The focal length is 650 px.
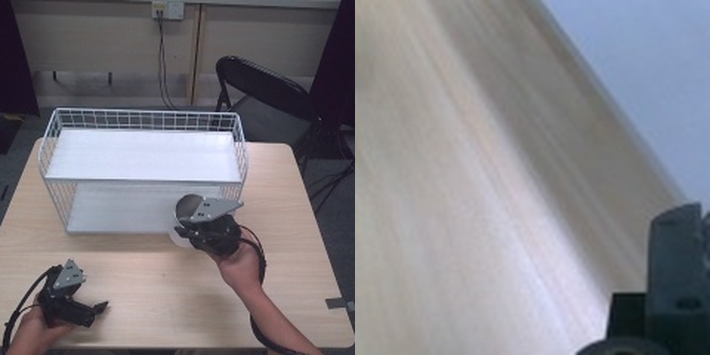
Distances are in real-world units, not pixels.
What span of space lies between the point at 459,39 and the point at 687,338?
29.0 centimetres

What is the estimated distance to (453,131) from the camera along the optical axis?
305 mm

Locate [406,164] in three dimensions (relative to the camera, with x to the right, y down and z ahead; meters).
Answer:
(-0.052, -0.005, 0.295)

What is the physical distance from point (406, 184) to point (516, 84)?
75mm

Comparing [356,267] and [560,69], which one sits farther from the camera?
[560,69]

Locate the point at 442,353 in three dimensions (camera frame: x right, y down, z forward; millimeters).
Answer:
(-31, 63, 237)

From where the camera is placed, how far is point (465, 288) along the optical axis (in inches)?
9.97

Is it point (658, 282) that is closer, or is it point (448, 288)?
point (658, 282)

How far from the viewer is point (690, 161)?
0.880ft

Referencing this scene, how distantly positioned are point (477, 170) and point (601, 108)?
0.07 m

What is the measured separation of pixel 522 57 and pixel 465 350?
0.16 metres

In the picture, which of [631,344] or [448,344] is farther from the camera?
[448,344]

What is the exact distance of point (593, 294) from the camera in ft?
0.81

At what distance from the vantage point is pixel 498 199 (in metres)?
0.28

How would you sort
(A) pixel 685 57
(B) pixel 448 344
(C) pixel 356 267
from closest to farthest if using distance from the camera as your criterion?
(B) pixel 448 344 < (C) pixel 356 267 < (A) pixel 685 57

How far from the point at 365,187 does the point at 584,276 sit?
0.10m

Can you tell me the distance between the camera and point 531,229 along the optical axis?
0.882ft

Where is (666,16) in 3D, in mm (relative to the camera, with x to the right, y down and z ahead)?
(69, -83, 331)

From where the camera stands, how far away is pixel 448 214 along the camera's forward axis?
0.28 m

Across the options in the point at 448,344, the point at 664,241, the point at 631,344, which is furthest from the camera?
the point at 448,344

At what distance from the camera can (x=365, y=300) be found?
25.3cm

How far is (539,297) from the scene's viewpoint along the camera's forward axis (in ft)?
0.82

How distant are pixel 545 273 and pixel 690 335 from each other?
182mm
